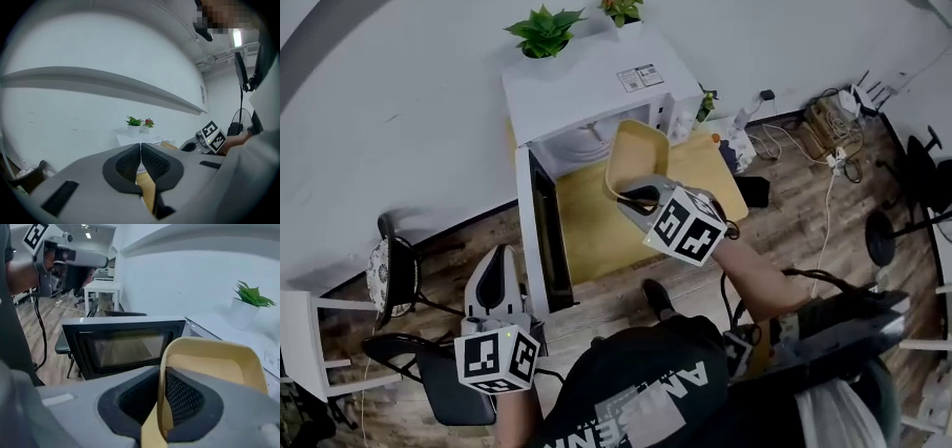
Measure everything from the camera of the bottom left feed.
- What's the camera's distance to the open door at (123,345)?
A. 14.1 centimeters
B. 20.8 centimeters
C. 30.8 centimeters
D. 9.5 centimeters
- C. 30.8 centimeters
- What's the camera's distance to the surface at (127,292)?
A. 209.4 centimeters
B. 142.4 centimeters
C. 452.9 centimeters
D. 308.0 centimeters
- A. 209.4 centimeters
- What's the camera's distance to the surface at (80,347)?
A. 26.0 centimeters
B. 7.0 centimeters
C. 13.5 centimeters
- A. 26.0 centimeters
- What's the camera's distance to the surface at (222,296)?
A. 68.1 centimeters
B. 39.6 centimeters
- B. 39.6 centimeters
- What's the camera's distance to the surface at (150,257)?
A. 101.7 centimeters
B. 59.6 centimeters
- A. 101.7 centimeters
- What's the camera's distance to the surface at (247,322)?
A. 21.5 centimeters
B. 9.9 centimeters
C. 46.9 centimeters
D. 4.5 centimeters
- A. 21.5 centimeters
